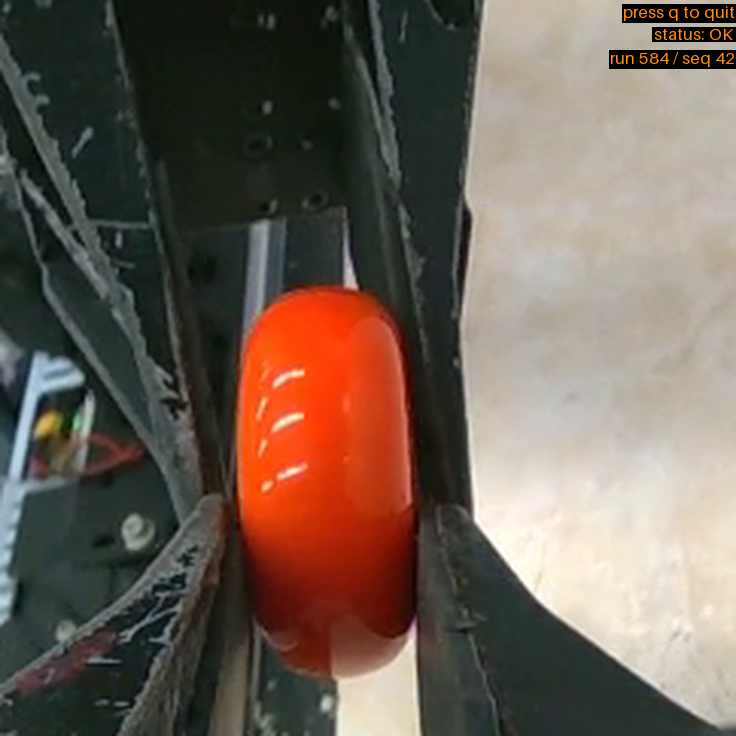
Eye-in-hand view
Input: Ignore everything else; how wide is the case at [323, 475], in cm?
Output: 2.0 centimeters
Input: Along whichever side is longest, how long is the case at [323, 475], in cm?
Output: 4.6 centimeters
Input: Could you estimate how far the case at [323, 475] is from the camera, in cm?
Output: 13.0 centimeters
